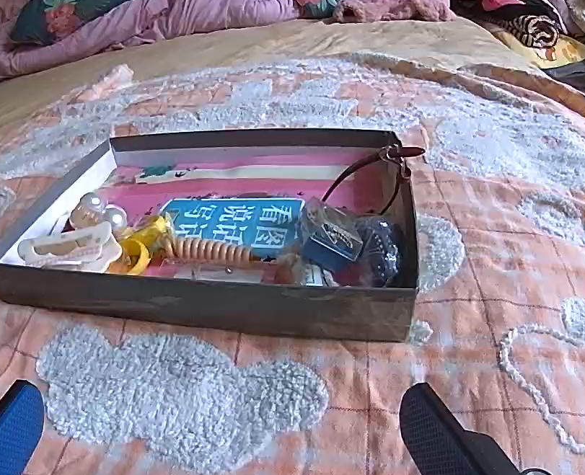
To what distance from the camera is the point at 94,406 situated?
21.6cm

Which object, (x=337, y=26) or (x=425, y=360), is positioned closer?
(x=425, y=360)

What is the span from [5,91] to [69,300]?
1314mm

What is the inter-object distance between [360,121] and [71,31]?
1.347 meters

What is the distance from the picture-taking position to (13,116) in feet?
2.654

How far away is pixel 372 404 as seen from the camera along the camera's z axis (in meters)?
0.217

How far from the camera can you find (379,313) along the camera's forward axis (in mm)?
237

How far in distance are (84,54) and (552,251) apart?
1616 millimetres

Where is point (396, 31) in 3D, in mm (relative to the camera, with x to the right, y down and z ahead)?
(321, -600, 1178)

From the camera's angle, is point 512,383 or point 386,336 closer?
point 512,383

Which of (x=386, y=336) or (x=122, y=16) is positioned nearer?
(x=386, y=336)

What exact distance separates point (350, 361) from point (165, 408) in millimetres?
105

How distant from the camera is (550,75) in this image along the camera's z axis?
52.34 inches

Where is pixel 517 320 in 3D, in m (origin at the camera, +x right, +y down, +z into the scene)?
(0.140, 0.048, 0.245)

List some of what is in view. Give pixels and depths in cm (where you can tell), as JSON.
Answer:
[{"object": "dark strap", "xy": [376, 171], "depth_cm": 41.1}, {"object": "orange beaded strand", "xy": [216, 252]}, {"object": "white hair clip", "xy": [66, 249], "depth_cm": 27.8}, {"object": "shallow dark box", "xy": [197, 307], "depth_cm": 25.3}, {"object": "blue booklet", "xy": [226, 215], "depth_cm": 35.6}]

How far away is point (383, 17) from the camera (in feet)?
4.458

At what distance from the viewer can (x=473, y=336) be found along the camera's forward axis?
0.241 metres

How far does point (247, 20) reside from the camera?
4.689 feet
